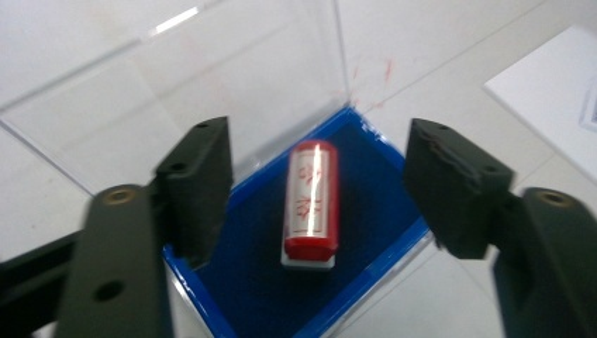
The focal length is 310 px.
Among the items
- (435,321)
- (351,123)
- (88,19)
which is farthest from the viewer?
(88,19)

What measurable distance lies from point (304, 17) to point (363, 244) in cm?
18.2

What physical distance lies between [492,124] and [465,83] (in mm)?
35

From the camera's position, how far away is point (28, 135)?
7.66 inches

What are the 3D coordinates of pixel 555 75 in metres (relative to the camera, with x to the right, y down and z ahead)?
(0.183, -0.067, 0.216)

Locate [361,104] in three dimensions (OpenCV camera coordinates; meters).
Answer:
(0.042, -0.043, 0.207)

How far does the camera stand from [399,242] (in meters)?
0.15

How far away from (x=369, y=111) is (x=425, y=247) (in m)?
0.09

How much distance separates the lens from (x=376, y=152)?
0.571 feet

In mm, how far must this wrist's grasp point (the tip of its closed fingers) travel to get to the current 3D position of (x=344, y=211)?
63

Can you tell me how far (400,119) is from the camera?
20.2 centimetres

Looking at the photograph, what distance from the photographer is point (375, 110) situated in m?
0.20

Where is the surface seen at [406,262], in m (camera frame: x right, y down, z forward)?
(0.058, 0.050, 0.164)

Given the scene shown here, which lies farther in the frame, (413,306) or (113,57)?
(113,57)

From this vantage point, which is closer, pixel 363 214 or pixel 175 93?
pixel 363 214

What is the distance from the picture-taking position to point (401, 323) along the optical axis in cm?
15.2

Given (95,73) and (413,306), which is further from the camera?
(95,73)

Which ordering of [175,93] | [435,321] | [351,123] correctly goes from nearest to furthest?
[435,321]
[351,123]
[175,93]

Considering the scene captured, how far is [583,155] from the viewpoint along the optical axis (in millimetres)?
190

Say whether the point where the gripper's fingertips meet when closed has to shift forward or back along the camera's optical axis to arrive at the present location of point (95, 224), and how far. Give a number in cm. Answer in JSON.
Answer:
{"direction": "back", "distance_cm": 4.2}

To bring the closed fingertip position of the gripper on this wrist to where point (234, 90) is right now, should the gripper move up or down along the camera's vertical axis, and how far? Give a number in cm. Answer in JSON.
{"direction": "up", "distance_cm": 4.9}

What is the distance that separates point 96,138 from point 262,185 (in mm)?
117

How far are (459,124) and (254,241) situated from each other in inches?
5.96

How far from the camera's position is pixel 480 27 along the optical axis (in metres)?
0.24

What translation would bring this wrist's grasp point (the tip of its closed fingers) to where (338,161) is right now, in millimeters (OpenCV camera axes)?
(18, 0, 65)

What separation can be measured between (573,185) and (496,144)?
48 mm

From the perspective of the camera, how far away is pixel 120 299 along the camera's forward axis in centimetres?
5.1
